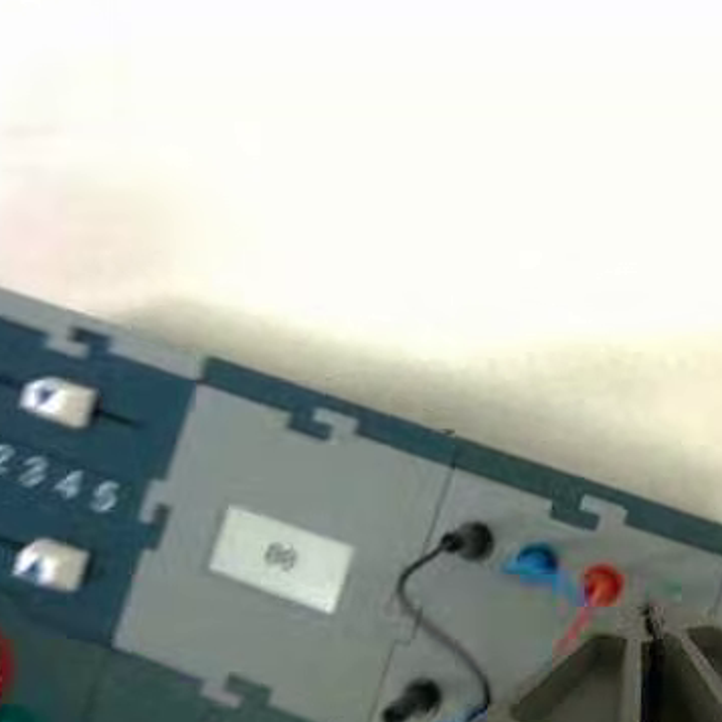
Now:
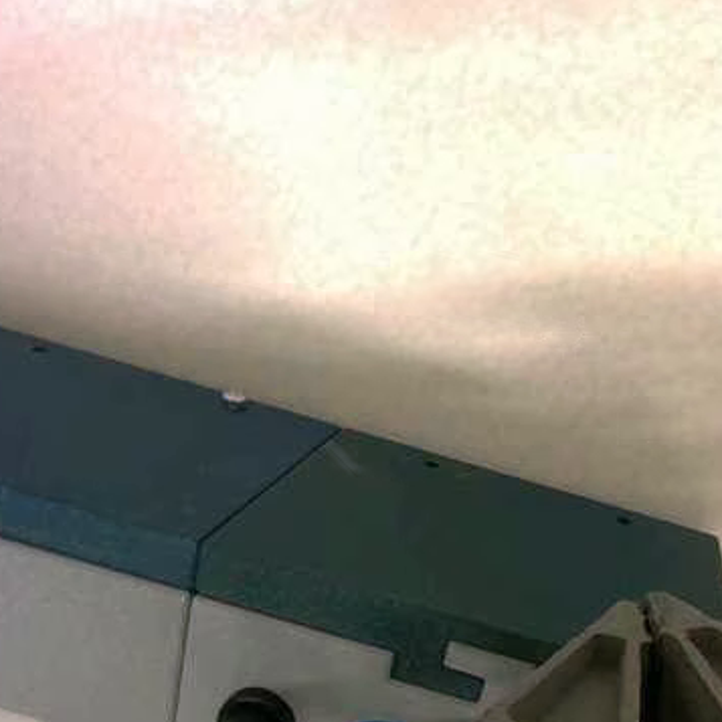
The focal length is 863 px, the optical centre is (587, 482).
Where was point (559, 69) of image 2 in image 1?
[609, 277]
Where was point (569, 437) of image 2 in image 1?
[617, 477]
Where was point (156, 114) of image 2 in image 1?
[393, 307]
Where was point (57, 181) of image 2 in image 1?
[334, 343]
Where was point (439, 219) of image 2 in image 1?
[544, 354]
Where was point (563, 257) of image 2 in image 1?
[612, 372]
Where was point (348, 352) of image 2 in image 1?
[488, 431]
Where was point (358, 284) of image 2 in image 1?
[496, 391]
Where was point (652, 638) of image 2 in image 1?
on the gripper
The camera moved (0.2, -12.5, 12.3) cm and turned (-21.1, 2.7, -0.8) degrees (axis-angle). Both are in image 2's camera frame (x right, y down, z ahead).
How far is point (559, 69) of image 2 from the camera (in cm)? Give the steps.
Same point in image 1: (609, 277)
Lens distortion: small
Without the rotation = (609, 277) rotated by (21.1, -2.7, 0.8) degrees = (574, -110)
Shift in y = -110 - 69 = -179 px
Pixels from centre = -110 - 482 = -592 px
Depth = (focal length * move down - pixels from centre * move ahead) / shift = (863 * (-12.5) - (-592) * 12.3) / (-179) = (-10787.5 - (-7281.6)) / (-179) = -3505.9 / (-179) = 19.6 cm
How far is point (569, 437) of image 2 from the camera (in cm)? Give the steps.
Same point in image 1: (617, 477)
Lens distortion: small
Without the rotation = (617, 477) rotated by (21.1, -2.7, 0.8) degrees = (579, 143)
Shift in y = 143 - 437 = -294 px
Pixels from centre = 143 - 482 = -339 px
Depth = (focal length * move down - pixels from centre * move ahead) / shift = (863 * (-12.5) - (-339) * 12.3) / (-294) = (-10787.5 - (-4169.7)) / (-294) = -6617.8 / (-294) = 22.5 cm
